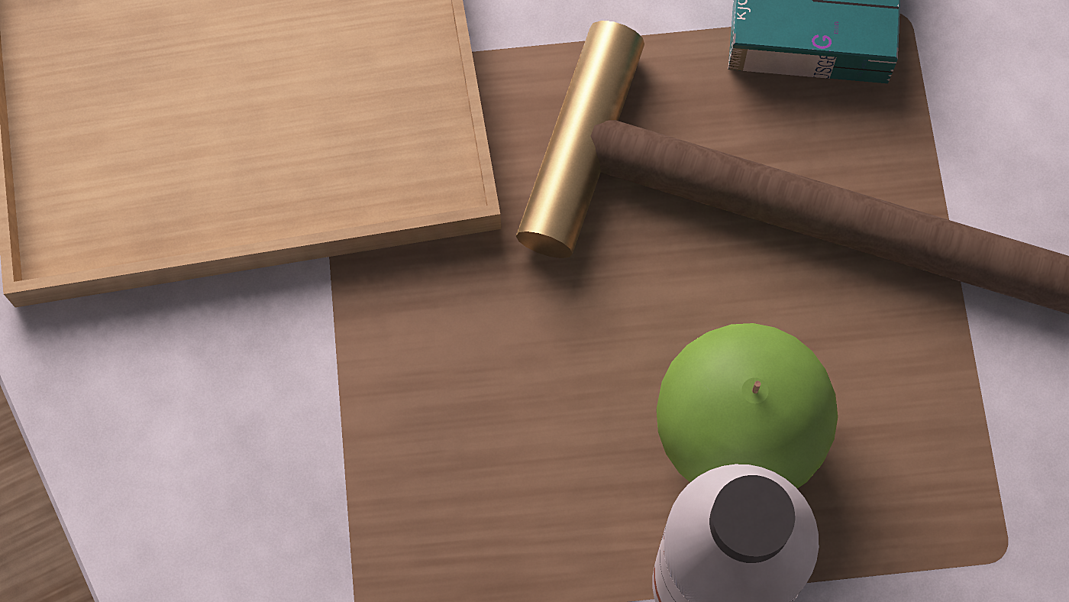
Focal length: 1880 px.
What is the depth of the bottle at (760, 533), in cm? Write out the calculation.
True size ≈ 5.9 cm
Edge pixels: (663, 533), (818, 533)
Size in the image = 818 - 663 = 155 px
Distance from the camera = focal length * true size / size in the image = 1880 * 5.9 / 155 = 71.6 cm
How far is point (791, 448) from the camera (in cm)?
77.0
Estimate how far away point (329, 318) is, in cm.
85.4
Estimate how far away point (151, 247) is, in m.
0.86
